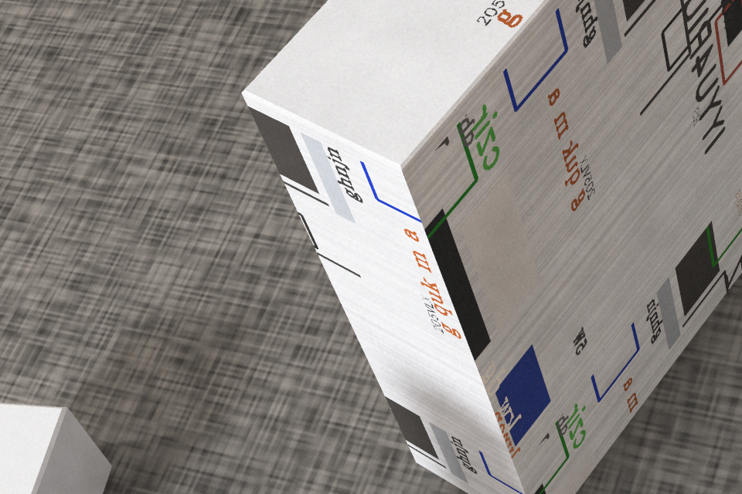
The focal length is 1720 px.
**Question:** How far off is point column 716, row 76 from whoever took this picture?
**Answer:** 56.9 cm

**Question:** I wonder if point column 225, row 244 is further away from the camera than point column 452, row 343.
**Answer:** yes

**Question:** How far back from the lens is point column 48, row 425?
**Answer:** 63.6 cm

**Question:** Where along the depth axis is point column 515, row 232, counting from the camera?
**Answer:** 50.7 cm

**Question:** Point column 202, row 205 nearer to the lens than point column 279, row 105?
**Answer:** no

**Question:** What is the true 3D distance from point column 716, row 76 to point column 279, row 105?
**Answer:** 17.1 cm

